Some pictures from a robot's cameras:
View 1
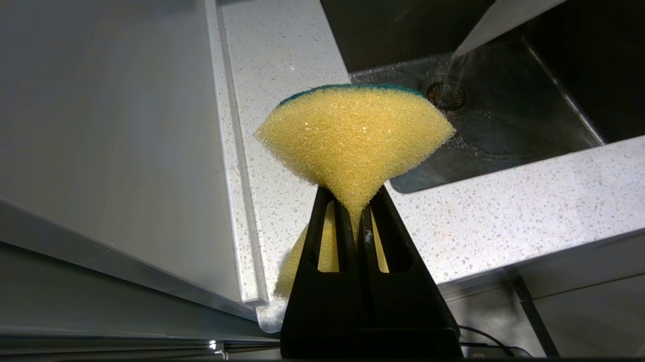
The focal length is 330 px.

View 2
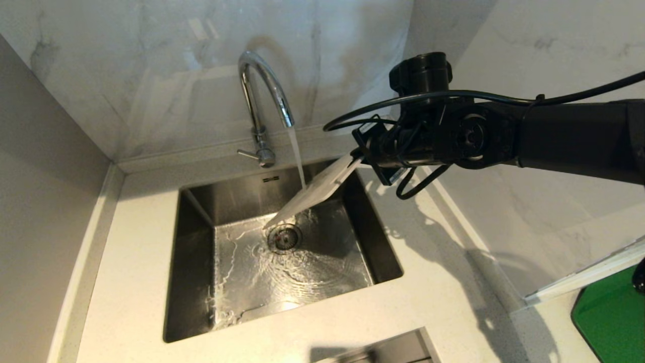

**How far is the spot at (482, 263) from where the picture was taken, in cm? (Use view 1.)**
32.3 centimetres.

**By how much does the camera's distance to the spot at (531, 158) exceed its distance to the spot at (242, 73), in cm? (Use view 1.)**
16.0 centimetres.

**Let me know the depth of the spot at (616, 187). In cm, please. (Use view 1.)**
35.7 centimetres.

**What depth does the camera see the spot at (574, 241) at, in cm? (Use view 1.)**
33.0 centimetres.

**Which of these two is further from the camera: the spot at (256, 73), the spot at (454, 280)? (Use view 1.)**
The spot at (256, 73).

